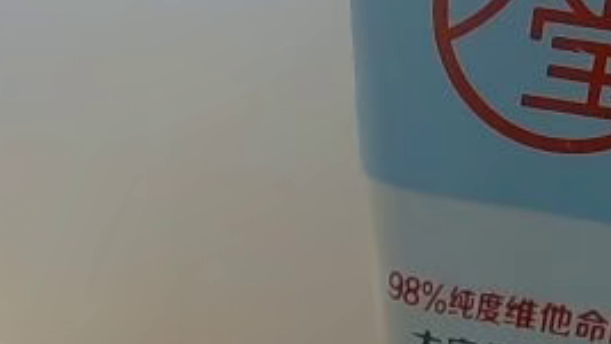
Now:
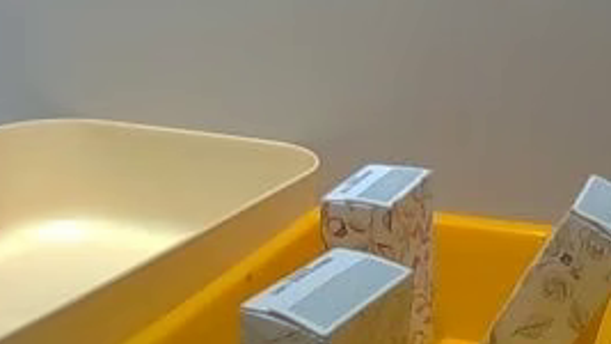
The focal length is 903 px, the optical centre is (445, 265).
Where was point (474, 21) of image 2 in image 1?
[202, 288]
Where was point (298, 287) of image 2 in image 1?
out of view
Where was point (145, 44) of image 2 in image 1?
out of view
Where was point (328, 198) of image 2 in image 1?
out of view
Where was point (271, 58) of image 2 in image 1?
out of view
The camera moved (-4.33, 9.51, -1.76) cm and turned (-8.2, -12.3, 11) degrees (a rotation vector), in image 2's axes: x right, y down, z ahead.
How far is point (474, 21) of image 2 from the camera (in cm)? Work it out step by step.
In image 1: (202, 288)
Lens distortion: small
With the camera's turn undone = (202, 288) rotated by (8.2, 12.3, -11) degrees = (396, 186)
Shift in y = 186 − 21 = 165 px
Pixels from centre = 186 − 265 = -79 px
Depth = (focal length × move down − pixels from centre × move ahead) ÷ shift = (903 × 9.51 − (-79) × (-1.76)) ÷ 165 = (8587.53 − 139.04) ÷ 165 = 8448.49 ÷ 165 = 51.2 cm
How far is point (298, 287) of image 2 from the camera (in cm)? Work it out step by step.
In image 1: out of view, so can't triangulate
Estimated depth ≈ 30.5 cm
